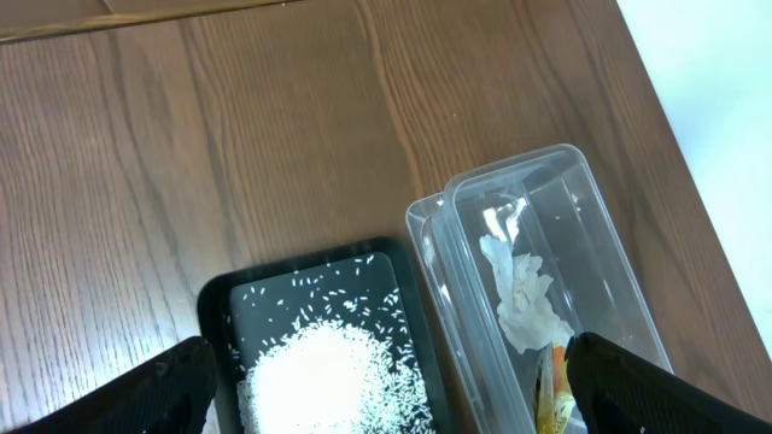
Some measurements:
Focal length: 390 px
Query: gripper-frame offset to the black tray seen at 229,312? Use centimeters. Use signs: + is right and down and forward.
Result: (-14.8, 16.7, 21.6)
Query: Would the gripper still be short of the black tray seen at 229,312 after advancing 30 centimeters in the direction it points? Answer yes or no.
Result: no
